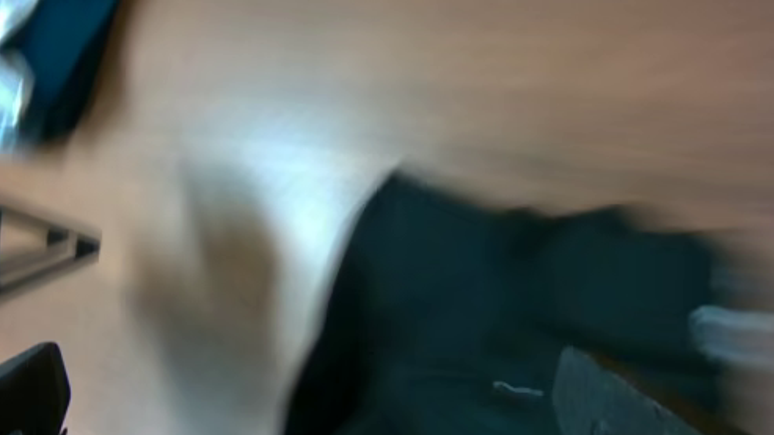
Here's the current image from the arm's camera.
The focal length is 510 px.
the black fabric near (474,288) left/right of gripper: Right
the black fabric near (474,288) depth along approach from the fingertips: 175 mm
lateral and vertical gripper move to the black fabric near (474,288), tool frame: Right 88 mm / down 108 mm
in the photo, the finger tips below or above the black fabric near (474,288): Below
